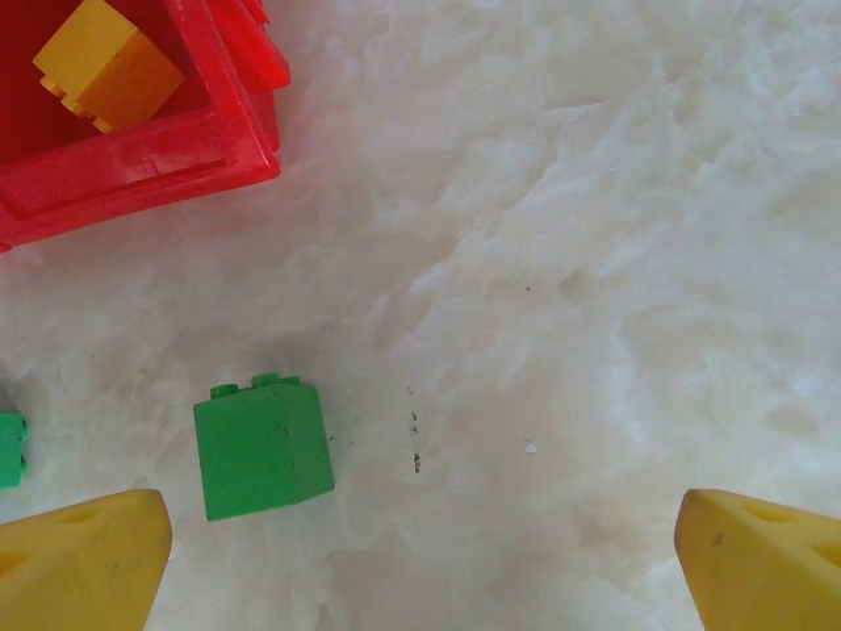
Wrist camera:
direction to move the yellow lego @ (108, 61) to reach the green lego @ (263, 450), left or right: right
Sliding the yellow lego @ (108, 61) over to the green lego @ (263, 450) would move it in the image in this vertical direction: down.
